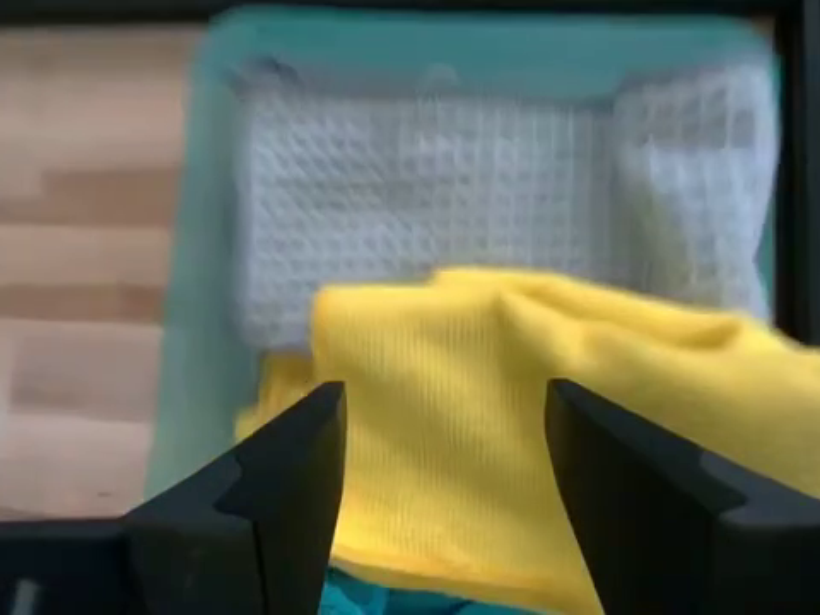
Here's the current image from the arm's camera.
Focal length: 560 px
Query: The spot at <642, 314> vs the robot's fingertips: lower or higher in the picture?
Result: higher
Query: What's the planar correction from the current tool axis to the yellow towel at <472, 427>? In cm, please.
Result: 1.1 cm to the right / 3.3 cm down
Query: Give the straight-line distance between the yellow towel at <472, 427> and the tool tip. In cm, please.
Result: 5.6 cm
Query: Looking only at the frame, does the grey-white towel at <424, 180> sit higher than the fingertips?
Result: yes
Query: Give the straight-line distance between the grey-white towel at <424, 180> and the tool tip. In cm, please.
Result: 11.2 cm
